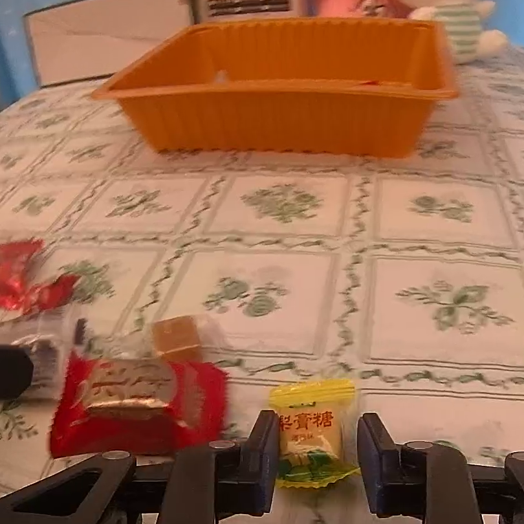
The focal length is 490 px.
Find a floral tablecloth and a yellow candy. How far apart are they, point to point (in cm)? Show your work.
Floral tablecloth: pixel (449, 248), depth: about 25.9 cm
Yellow candy: pixel (312, 431), depth: about 13.9 cm
Offset in the image plane: about 10.1 cm
Depth offset = 25.9 - 13.9 = 12.0 cm
Distance = sqrt(offset in the image plane^2 + depth offset^2) = sqrt(10.1^2 + 12.0^2) = 15.7 cm
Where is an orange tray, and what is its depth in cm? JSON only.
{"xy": [273, 119], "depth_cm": 32.4}
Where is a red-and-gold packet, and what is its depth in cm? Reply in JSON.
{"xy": [139, 404], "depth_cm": 15.5}
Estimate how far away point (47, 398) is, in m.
0.18
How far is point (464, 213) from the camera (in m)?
0.28
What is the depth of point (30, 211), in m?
0.32
